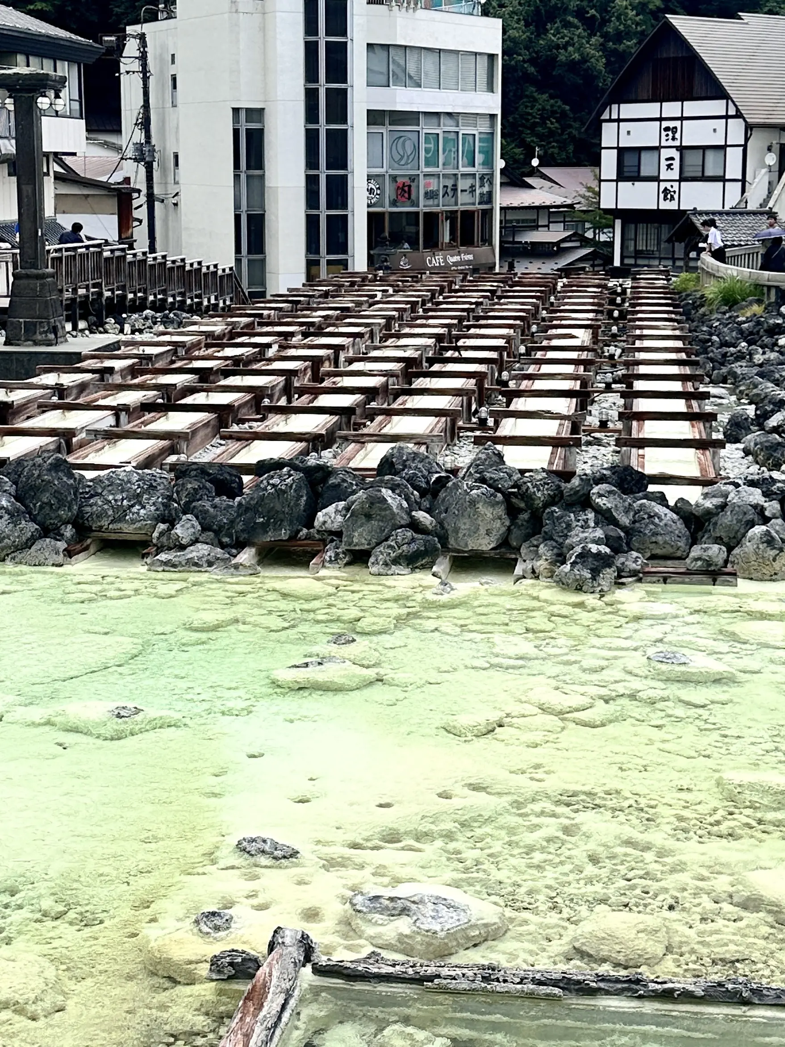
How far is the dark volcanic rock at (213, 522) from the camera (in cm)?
844.5
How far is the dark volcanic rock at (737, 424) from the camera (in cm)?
1208.6
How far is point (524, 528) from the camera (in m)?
8.188
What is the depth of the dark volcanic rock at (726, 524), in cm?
800.8
